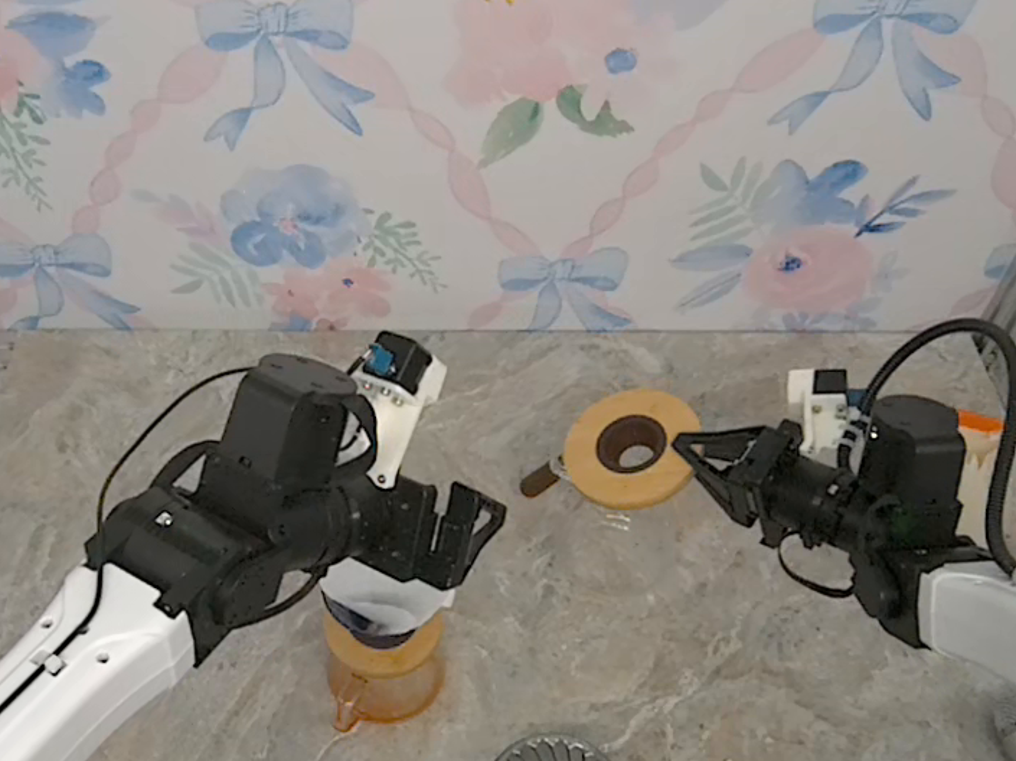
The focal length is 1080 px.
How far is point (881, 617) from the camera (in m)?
0.73
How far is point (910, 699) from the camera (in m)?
0.96
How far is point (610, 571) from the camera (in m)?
1.05
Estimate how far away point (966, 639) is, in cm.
66.0
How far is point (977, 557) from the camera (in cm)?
71.4
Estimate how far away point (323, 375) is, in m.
0.60
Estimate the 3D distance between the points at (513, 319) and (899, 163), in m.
0.43
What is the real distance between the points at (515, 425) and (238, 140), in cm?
40.9
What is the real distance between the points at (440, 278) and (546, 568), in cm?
36.5
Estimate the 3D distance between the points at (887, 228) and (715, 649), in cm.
51.3
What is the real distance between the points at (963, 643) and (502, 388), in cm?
60.1
